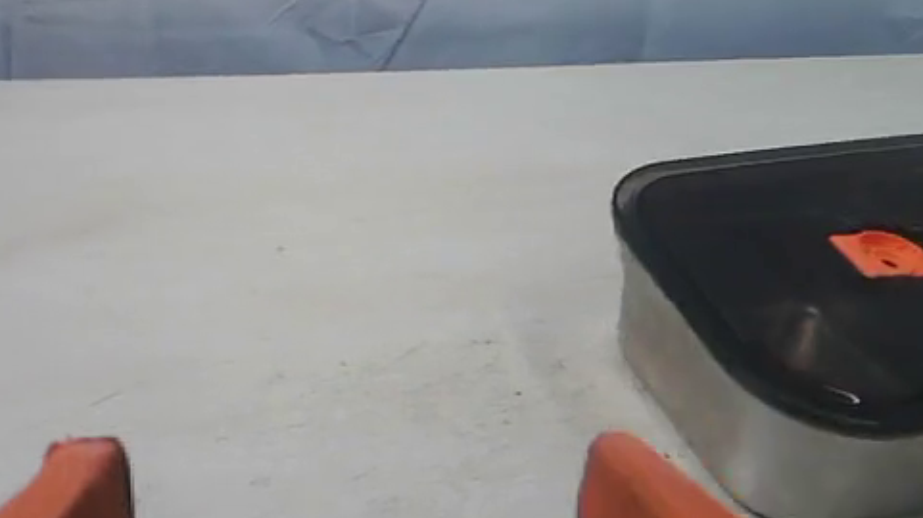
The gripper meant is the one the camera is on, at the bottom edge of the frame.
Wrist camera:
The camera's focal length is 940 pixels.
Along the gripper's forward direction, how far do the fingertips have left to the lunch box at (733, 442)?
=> Roughly 195 millimeters.
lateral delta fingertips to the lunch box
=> Maybe 137 millimeters right.
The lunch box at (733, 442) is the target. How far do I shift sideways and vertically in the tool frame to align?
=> Go 137 millimeters right and 110 millimeters down.
